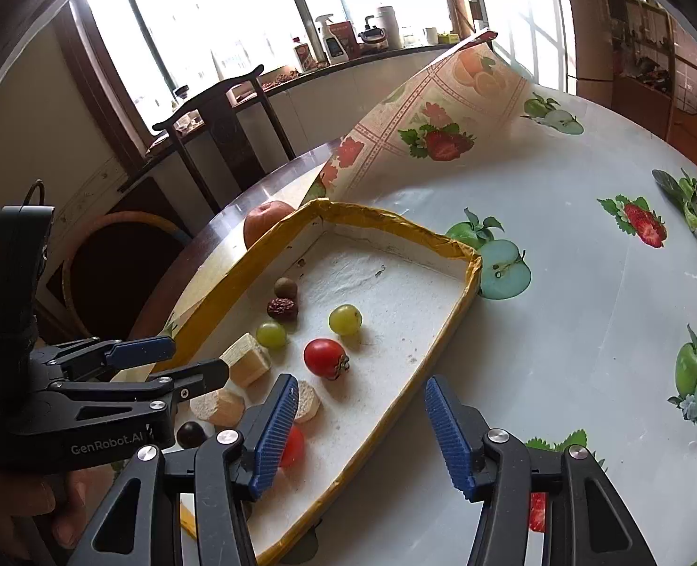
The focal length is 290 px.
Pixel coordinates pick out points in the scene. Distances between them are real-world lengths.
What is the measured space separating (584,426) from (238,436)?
20.3 cm

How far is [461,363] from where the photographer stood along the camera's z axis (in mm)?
189

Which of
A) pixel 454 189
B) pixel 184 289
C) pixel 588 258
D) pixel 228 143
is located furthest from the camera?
pixel 228 143

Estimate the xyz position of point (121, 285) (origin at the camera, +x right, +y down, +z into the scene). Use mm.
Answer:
(-1007, -11, 996)

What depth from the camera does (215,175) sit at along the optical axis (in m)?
0.985

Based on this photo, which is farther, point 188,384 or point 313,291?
point 313,291

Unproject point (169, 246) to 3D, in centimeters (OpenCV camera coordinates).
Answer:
(-76.0, -16.9, 106.3)

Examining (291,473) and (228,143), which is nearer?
(291,473)

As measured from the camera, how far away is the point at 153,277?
1.077m

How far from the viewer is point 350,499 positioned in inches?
5.81

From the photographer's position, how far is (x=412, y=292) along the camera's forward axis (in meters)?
0.236

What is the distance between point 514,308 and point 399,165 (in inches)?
8.38

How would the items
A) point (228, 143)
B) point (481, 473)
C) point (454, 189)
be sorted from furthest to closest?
point (228, 143)
point (454, 189)
point (481, 473)

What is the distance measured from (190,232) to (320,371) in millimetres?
1136

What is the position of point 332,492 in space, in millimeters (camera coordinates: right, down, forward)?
(-10, 116, 131)

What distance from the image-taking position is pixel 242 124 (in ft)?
3.087

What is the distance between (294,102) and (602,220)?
3.752ft

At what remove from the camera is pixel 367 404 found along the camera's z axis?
0.188m

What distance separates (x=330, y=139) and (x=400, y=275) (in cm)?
111.3

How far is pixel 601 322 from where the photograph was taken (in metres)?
0.160

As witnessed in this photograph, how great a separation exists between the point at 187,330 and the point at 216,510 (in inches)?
8.30

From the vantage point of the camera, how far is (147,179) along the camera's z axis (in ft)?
2.902

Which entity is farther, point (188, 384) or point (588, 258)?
point (588, 258)
